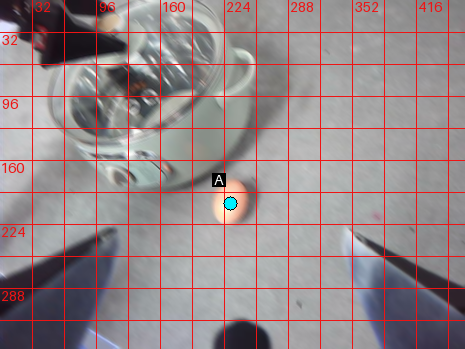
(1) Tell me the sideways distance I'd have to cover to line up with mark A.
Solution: My estimate is 0.9 centimetres to the left.
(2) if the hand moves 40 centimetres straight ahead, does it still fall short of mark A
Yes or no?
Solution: no
